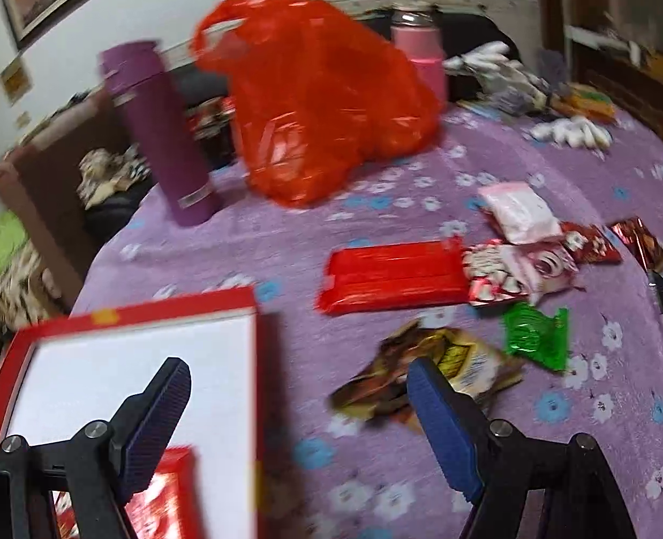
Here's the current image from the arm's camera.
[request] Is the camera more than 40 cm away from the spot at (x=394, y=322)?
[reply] No.
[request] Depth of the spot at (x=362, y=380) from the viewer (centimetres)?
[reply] 16.6 cm.
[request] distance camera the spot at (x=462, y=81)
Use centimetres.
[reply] 47.1 cm.
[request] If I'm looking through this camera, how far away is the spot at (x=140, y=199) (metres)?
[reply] 1.094 m.
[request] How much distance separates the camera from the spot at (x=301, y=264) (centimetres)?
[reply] 27.4 cm.
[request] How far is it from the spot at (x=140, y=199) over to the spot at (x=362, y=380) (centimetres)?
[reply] 123.4 cm.
